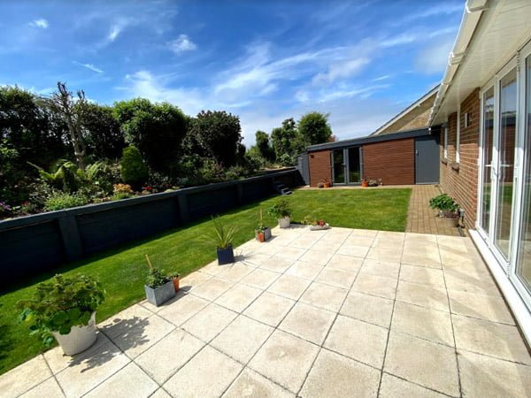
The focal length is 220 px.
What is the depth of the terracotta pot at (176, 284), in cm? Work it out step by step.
Opposite edges: (177, 275), (177, 292)
Real size: about 24.9 cm
Size in pixels = 292 - 275 = 17 px
Distance from the camera = focal length * real size / size in pixels = 220 * 24.9 / 17 = 322.2 cm
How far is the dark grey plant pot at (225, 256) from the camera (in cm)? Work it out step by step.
Opposite edges: (224, 247), (226, 264)
Real size: about 30.7 cm
Size in pixels = sqrt((226 - 224)^2 + (264 - 247)^2) = 17 px
Distance from the camera = focal length * real size / size in pixels = 220 * 30.7 / 17 = 397.3 cm
